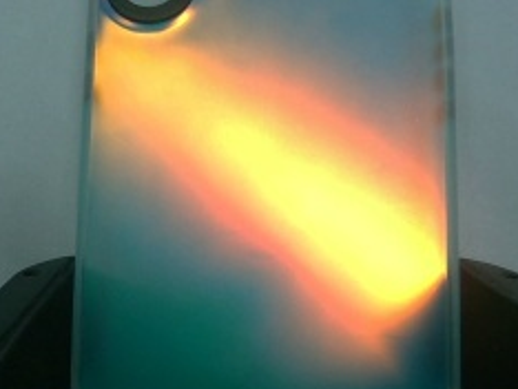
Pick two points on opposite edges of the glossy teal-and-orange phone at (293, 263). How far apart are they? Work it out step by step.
True size: about 6.7 cm
Edges: (78, 263), (452, 263)
Apparent size = 452 - 78 = 374 px
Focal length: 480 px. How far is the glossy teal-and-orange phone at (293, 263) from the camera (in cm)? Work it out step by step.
Depth = focal length * true size / apparent size = 480 * 6.7 / 374 = 8.6 cm
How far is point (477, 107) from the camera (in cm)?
10.3
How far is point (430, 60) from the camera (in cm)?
8.8
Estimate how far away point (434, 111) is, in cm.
8.8
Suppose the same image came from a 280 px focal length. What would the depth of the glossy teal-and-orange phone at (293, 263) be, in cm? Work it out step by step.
Depth = focal length * true size / apparent size = 280 * 6.7 / 374 = 5.0 cm
